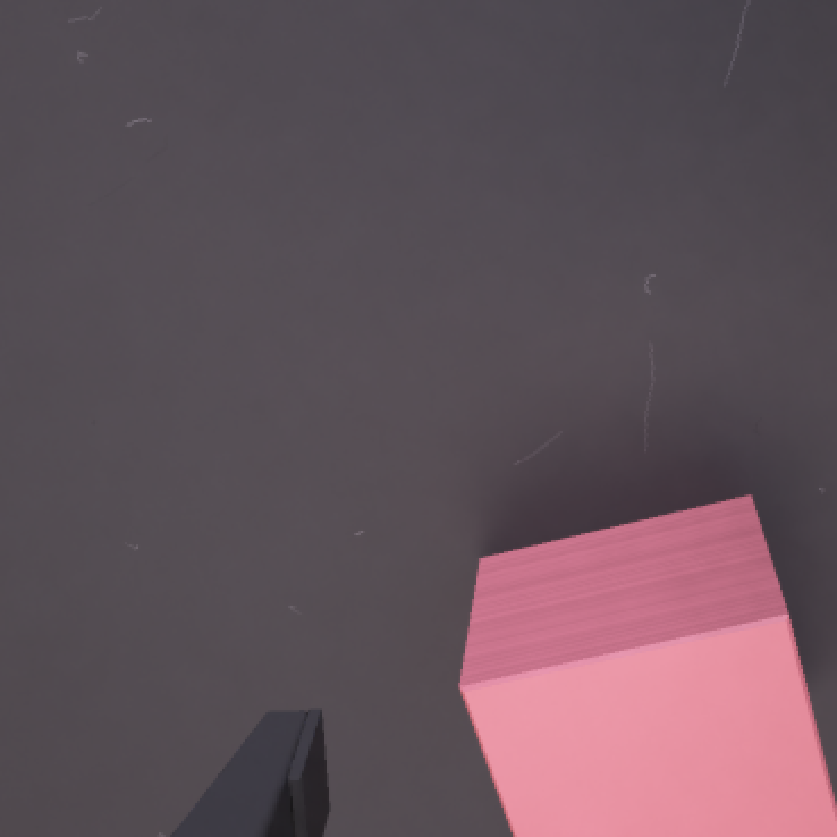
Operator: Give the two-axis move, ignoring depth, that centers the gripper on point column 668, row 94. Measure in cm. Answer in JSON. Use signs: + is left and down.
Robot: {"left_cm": -1.8, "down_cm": -8.5}
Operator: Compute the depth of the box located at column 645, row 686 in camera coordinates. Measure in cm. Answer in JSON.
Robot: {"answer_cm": 21.8}
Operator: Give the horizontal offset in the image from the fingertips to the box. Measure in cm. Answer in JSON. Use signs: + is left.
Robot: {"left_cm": -1.1}
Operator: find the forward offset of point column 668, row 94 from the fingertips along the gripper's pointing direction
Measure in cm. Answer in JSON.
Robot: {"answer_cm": 10.1}
